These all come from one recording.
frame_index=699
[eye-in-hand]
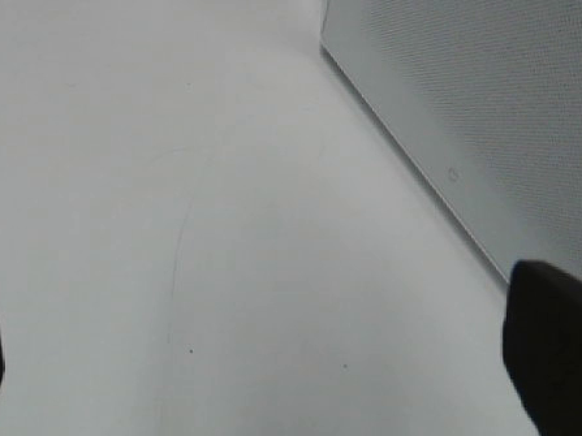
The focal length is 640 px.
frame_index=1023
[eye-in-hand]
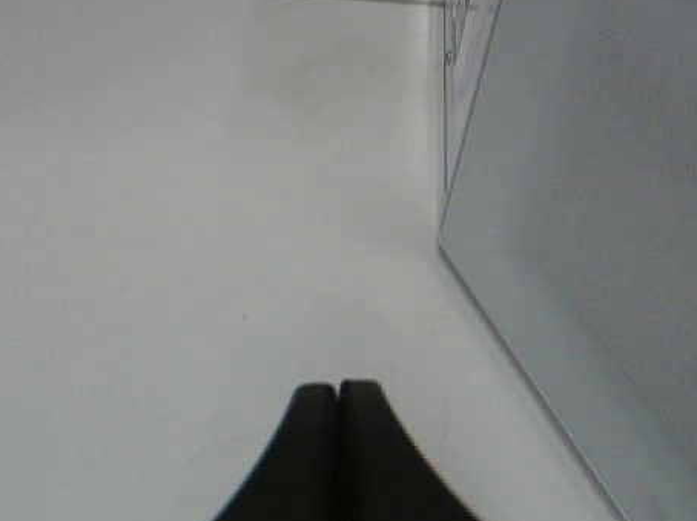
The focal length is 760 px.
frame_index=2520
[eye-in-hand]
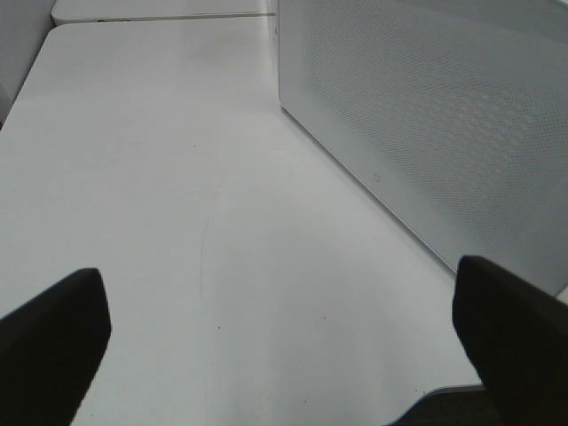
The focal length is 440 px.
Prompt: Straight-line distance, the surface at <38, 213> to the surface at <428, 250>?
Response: 39.3 cm

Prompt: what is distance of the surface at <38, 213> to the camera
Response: 45.4 cm

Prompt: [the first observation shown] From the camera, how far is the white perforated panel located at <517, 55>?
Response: 35.4 cm

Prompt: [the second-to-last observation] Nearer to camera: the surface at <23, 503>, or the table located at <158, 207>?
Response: The surface at <23, 503>

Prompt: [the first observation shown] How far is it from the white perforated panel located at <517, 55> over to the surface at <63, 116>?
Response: 32.2 cm

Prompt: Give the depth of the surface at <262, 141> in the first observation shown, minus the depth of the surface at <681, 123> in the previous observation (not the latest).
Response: 24.0 cm

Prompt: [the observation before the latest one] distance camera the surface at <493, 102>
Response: 34.5 cm

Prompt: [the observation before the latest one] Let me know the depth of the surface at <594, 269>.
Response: 31.7 cm

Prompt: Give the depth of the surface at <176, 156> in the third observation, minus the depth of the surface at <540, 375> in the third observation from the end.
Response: 38.9 cm

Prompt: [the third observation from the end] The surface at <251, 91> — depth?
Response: 51.8 cm

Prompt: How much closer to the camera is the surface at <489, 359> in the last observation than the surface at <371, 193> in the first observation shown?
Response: 36.6 cm

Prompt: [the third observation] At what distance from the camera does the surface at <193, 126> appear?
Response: 53.6 cm

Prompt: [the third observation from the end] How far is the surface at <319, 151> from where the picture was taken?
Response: 48.9 cm

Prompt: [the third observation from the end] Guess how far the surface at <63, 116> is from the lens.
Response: 47.9 cm

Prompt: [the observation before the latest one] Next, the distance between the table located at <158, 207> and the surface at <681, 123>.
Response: 30.6 cm

